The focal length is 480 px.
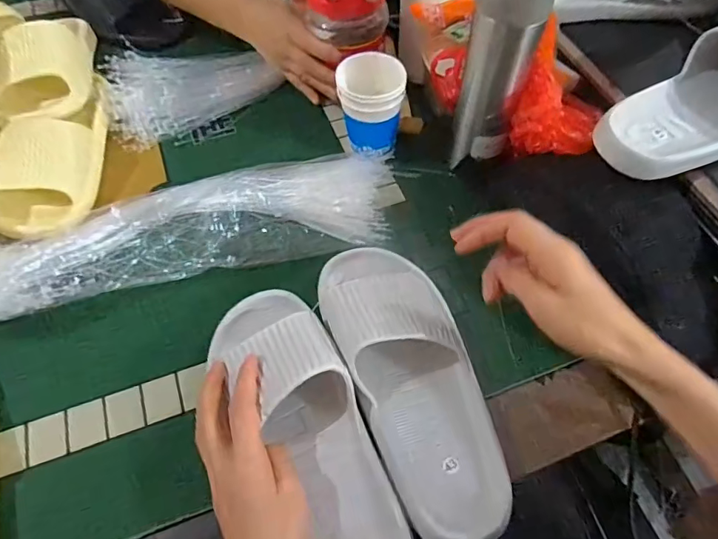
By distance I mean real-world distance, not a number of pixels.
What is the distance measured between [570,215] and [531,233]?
18.9 cm

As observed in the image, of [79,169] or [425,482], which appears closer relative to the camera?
[425,482]

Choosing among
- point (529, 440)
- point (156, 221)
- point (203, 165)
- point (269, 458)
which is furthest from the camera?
point (203, 165)

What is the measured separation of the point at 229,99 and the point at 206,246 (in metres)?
0.241

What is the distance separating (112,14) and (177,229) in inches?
15.23

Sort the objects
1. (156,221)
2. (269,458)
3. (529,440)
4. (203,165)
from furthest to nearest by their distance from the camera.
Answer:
(203,165)
(156,221)
(529,440)
(269,458)

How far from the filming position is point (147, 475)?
407 mm

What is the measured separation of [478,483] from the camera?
0.361 m

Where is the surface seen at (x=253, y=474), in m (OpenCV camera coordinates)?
(-0.072, 0.144, 0.336)

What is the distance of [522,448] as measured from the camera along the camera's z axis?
15.43 inches

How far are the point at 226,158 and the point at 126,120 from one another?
0.422ft

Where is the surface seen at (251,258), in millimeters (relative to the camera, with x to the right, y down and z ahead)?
(-109, -11, 509)

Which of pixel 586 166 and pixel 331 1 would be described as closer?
pixel 586 166

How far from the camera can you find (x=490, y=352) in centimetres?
44.6

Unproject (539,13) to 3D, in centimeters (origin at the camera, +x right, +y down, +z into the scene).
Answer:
(15.8, -22.2, 42.1)

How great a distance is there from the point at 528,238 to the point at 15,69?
58.1 centimetres

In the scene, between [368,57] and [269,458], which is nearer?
[269,458]

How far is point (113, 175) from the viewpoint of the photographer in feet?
1.911

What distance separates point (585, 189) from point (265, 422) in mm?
373

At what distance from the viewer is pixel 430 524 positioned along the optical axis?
13.49 inches

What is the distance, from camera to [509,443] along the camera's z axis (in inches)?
15.59

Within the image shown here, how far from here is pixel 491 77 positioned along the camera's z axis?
46.6cm

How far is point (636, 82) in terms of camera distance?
57.3cm
